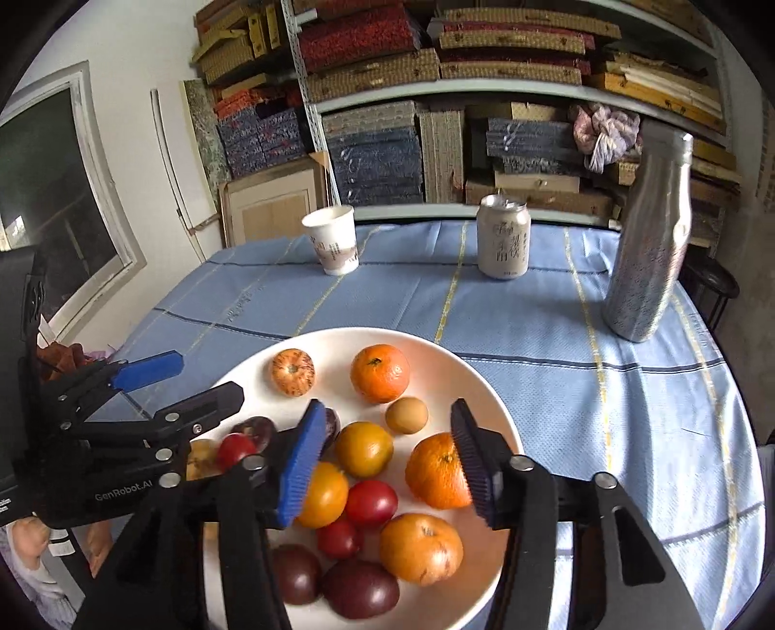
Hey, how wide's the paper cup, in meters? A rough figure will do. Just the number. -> 0.06
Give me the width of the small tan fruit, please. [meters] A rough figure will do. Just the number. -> 0.03
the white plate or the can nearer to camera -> white plate
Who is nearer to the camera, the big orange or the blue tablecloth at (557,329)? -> big orange
